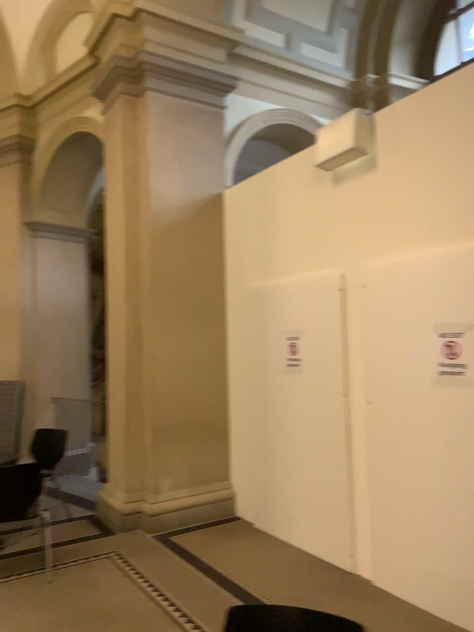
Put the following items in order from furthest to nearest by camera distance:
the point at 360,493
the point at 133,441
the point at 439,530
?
1. the point at 133,441
2. the point at 360,493
3. the point at 439,530

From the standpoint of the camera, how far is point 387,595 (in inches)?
129

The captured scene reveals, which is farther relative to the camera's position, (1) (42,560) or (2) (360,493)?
(1) (42,560)

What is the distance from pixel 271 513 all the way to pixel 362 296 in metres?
2.06

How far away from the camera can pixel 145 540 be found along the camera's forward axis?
4.23 meters

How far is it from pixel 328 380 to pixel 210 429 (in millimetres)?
1565

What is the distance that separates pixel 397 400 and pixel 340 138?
5.89 feet

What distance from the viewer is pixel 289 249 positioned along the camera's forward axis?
4.30 metres

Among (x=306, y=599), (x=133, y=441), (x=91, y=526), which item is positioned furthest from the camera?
(x=133, y=441)

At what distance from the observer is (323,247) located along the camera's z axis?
13.0ft

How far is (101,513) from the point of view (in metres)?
4.51

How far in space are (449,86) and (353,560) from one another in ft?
10.1

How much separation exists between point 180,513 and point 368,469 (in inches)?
76.3

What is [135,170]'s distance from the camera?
194 inches

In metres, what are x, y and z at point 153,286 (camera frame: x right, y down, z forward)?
(-0.77, -0.25, 4.77)

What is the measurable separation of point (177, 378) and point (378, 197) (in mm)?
2419

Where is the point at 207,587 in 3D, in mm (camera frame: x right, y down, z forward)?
(-199, 1778, 3418)

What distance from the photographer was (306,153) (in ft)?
13.3

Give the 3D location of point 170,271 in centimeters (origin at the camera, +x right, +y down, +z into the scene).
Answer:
(-63, -39, 487)

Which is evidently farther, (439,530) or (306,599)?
(306,599)

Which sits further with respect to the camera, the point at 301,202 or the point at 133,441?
the point at 133,441

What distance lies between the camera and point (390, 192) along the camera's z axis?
342cm

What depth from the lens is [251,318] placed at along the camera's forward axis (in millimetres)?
4699
